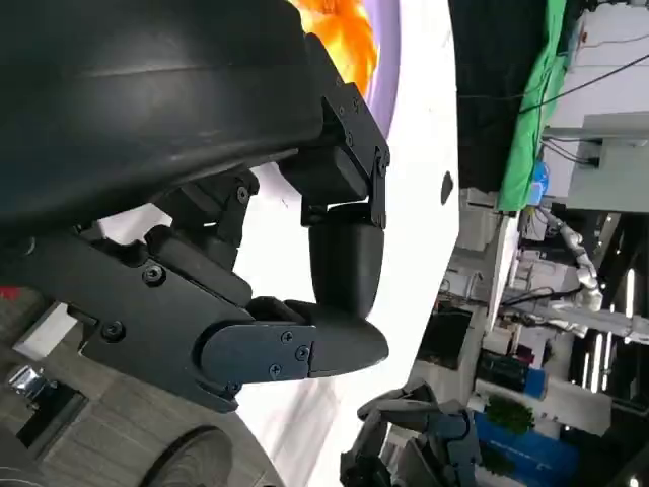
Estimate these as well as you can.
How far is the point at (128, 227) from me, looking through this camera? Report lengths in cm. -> 17.4 centimeters.
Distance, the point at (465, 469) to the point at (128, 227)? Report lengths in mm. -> 243 millimeters.
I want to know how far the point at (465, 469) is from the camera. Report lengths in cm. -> 25.1 centimeters.
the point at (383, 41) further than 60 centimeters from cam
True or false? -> False.
